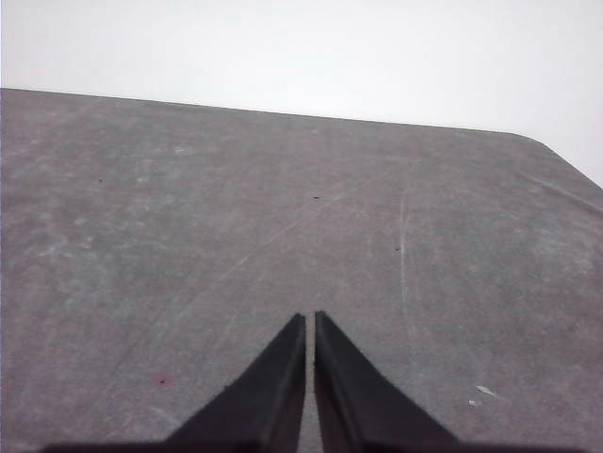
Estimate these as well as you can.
Kindly provide the distance between the spot at pixel (530,75) and the spot at pixel (92,116). Answer in m. Number only.
Answer:
0.659
i need the depth for the spot at pixel (257,374)
Answer in m. Number only.
Answer:
0.088
Tell me the distance from the camera to the spot at pixel (109,191). Answer in m. Number only.
Answer:
0.428
